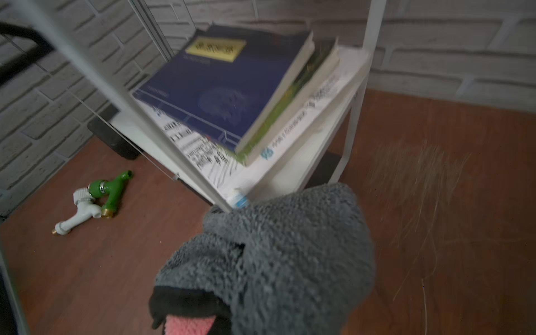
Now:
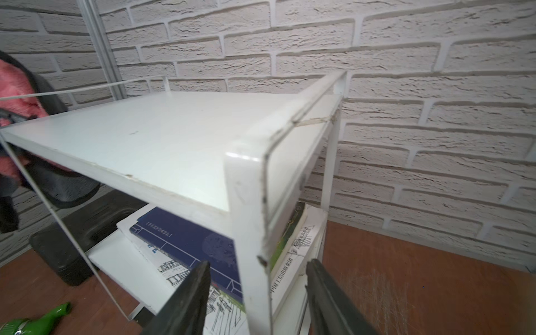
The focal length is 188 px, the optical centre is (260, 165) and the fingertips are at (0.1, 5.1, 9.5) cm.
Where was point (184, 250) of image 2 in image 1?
[178, 106]
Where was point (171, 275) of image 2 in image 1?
[173, 134]
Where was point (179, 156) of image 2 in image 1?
out of view
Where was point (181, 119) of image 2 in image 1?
out of view
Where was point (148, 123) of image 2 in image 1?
out of view
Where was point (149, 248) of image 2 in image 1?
[154, 112]
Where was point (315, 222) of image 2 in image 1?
[350, 68]
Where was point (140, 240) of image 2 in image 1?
[146, 106]
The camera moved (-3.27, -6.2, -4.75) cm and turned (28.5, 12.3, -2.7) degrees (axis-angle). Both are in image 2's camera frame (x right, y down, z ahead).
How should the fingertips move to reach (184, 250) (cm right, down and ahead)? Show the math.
Same point in image 1: (178, 106)
Lens distortion: small, but non-square pixels can throw off triangulation
Depth by eye ≈ 23.2 cm
Right of the camera ≈ -9.5 cm
Down from the camera ≈ 9.7 cm
Offset = (right, down, depth) - fingertips = (-9.5, 9.7, 23.2) - (0.1, 5.1, 9.5) = (-9.6, 4.6, 13.7) cm
Between the fingers? no
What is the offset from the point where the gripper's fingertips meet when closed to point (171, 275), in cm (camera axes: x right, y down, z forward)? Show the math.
Same point in image 1: (173, 134)
Lens distortion: small
With the camera's turn undone = (173, 134) rotated by (-28.5, -12.3, 2.7) degrees = (111, 227)
Shift in x = 111 - 171 = -60 px
Pixels from centre = 111 - 260 = -149 px
Depth = (focal length * move right - pixels from centre * move ahead) / shift = (188 * (-3.27) - (-149) * (-4.75)) / (-60) = (-614.76 - 707.75) / (-60) = -1322.51 / (-60) = 22.0 cm
Right of the camera ≈ -10.4 cm
Down from the camera ≈ 12.0 cm
Offset = (right, down, depth) - fingertips = (-10.4, 12.0, 22.0) - (0.1, 5.1, 9.5) = (-10.5, 6.9, 12.5) cm
Between the fingers? no
